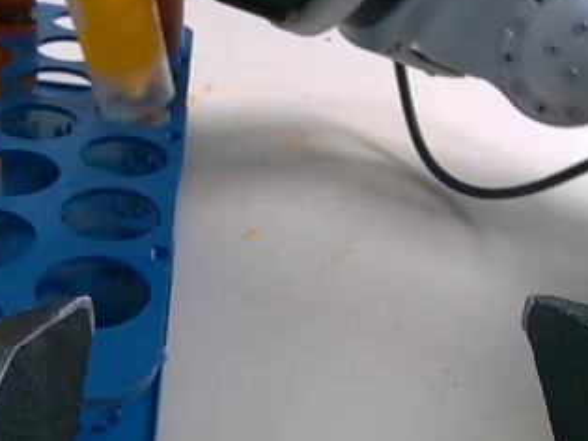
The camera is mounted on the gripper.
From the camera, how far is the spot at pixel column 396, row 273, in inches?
11.4 in
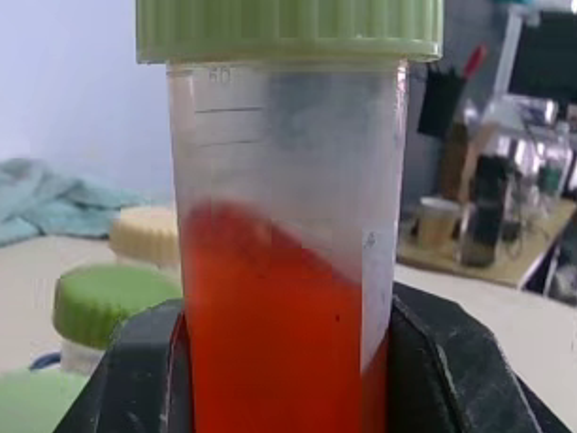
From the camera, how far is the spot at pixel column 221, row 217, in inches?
3.2 in
